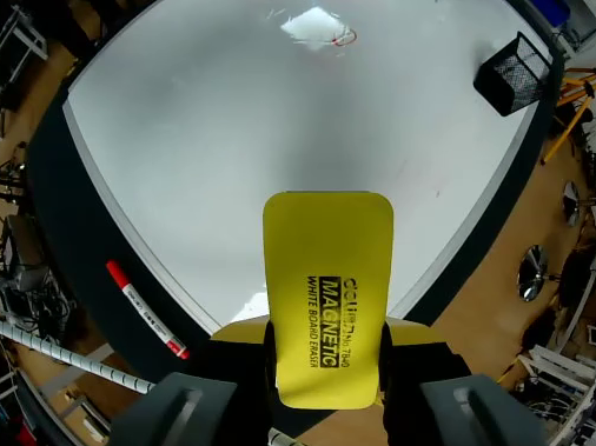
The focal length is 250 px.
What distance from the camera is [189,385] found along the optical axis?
0.06 metres

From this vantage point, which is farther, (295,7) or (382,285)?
(295,7)

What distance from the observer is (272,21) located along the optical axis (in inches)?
9.44

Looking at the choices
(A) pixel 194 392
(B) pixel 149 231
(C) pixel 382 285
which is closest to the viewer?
(A) pixel 194 392

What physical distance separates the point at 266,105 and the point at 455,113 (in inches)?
8.98

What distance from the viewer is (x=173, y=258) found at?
9.31 inches

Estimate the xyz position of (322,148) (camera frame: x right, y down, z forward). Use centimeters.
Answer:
(2.3, -7.4, 23.9)

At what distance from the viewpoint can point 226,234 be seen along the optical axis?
23.7 cm

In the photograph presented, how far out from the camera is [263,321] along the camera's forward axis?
0.319 ft

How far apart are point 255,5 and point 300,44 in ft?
0.35

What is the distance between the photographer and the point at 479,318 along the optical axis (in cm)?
102.9

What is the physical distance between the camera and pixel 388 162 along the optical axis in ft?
0.79

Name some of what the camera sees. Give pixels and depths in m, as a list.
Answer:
- yellow eraser (328, 295): 0.089 m

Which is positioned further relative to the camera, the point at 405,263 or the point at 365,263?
the point at 405,263

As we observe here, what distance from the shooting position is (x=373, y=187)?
0.24m

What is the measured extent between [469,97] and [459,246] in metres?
0.20

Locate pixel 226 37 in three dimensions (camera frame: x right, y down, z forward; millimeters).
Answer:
(-98, -230, 239)

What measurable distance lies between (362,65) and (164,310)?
14.22 inches
